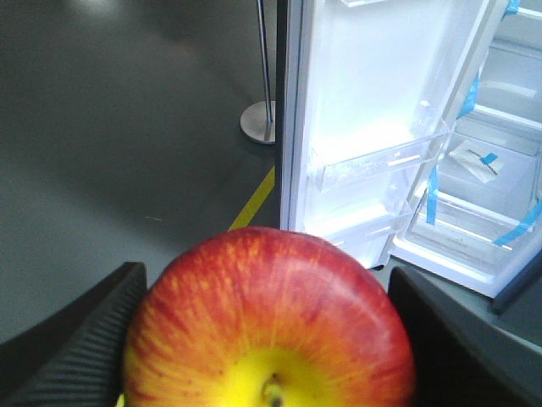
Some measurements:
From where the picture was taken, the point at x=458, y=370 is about 8 cm away.
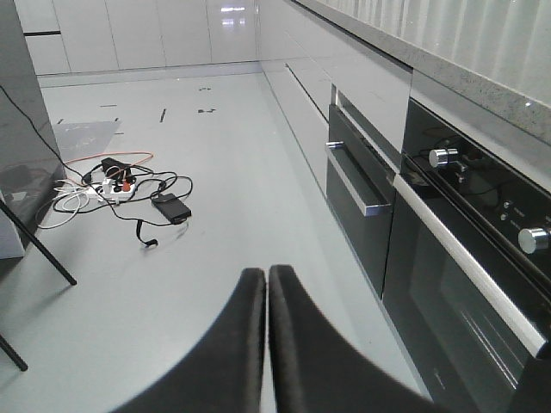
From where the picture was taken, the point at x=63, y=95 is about 342 cm away.
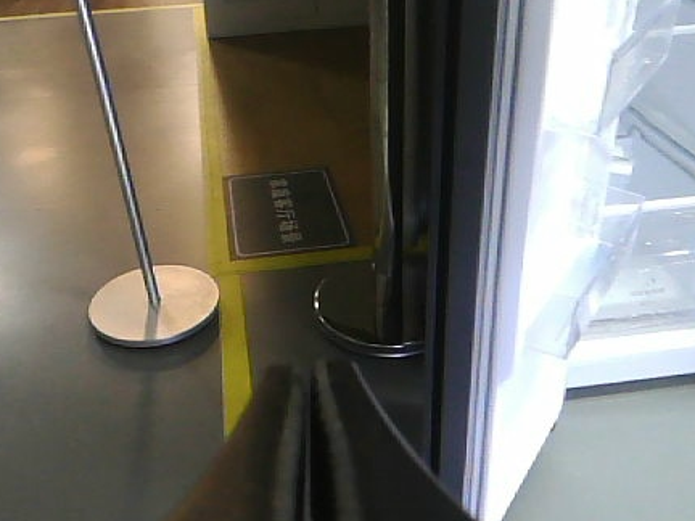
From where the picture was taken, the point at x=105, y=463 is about 134 cm away.
